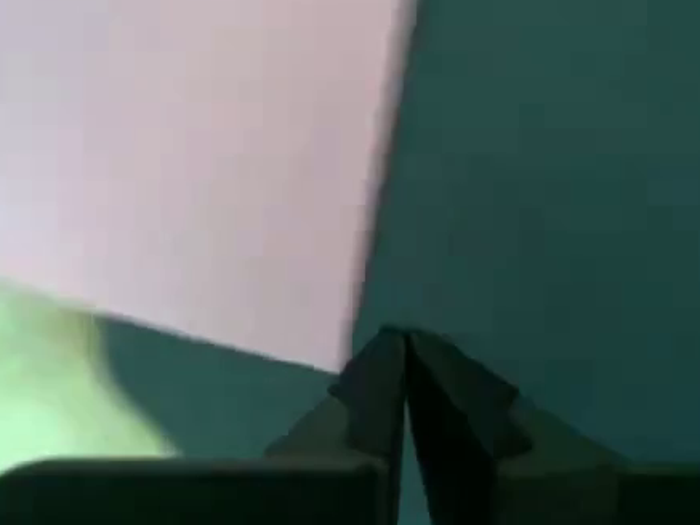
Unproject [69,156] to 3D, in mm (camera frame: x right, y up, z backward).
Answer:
(-103, 39, -193)

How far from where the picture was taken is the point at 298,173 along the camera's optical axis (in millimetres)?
158

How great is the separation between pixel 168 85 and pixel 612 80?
0.137 m

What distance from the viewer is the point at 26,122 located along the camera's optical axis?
0.657ft

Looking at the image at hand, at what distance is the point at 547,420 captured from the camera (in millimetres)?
65

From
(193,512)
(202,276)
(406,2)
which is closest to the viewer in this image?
(193,512)

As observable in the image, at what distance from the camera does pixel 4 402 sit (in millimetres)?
204

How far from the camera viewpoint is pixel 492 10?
13.7 cm

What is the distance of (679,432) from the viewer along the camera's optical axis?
11.9 cm

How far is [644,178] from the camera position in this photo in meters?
0.123

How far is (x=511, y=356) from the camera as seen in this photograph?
134 millimetres

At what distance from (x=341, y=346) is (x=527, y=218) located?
0.207ft

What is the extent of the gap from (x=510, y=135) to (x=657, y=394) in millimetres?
74

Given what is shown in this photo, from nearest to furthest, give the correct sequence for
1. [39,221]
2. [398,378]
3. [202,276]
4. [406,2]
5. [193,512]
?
[193,512] < [398,378] < [406,2] < [202,276] < [39,221]

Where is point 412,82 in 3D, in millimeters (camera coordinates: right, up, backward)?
(18, 51, -145)

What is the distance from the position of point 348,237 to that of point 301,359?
39 millimetres

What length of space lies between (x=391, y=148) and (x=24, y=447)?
17.8cm

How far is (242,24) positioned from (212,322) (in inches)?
3.79

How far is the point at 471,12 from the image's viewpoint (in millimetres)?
139

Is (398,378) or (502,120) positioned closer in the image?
(398,378)

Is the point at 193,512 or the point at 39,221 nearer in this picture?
the point at 193,512

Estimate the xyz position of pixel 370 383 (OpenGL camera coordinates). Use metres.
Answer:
(0.003, -0.017, -0.075)

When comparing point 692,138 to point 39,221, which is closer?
point 692,138
